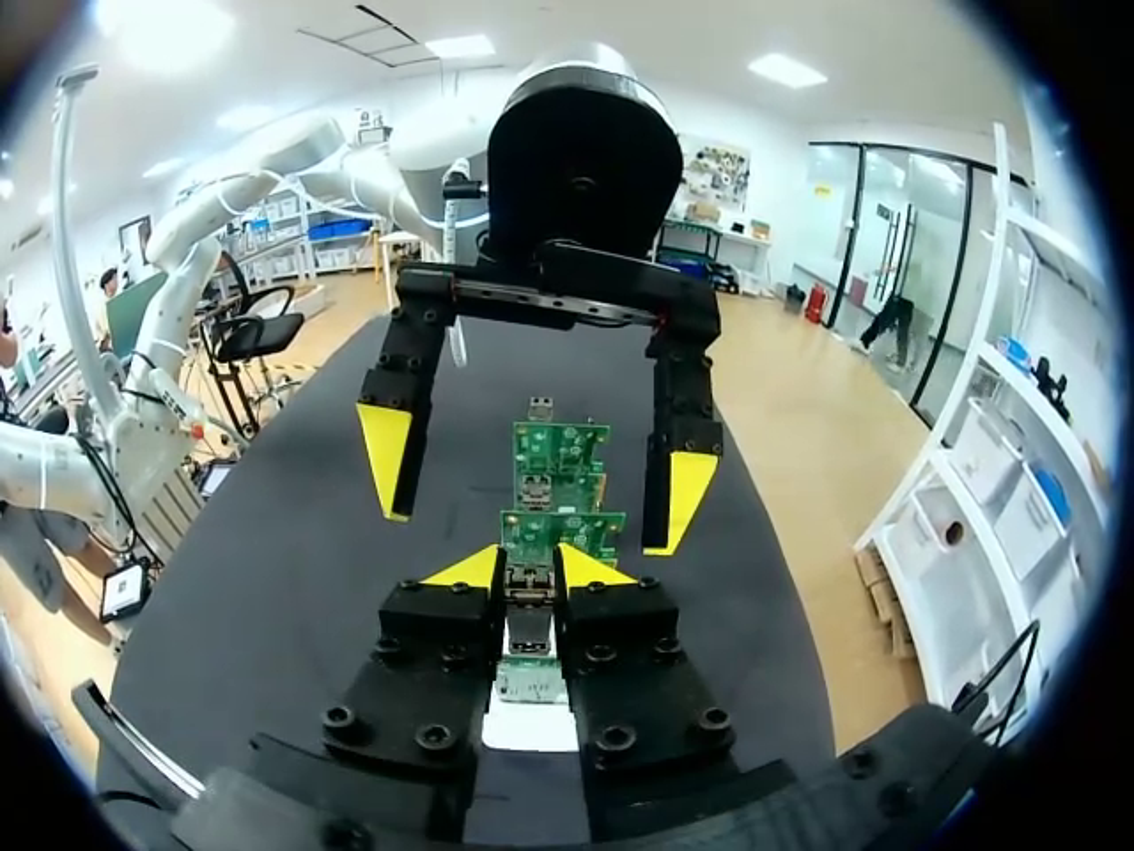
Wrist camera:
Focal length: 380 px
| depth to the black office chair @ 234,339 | 1299 mm |
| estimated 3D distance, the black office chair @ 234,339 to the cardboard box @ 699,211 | 4367 mm |
